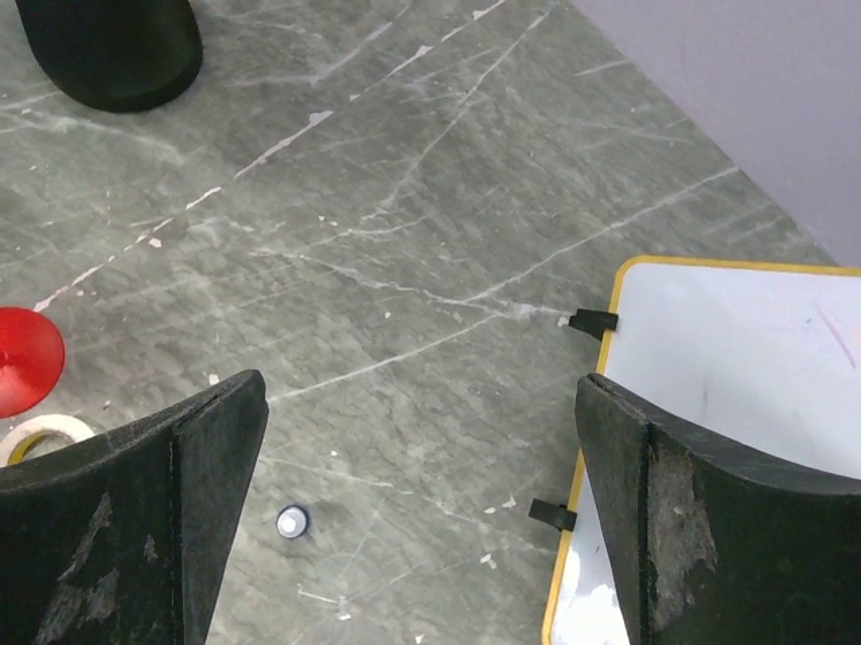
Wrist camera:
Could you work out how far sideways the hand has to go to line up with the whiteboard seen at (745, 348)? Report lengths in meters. Should be 0.211 meters right.
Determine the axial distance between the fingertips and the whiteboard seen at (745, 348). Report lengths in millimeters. Around 131 millimeters forward.
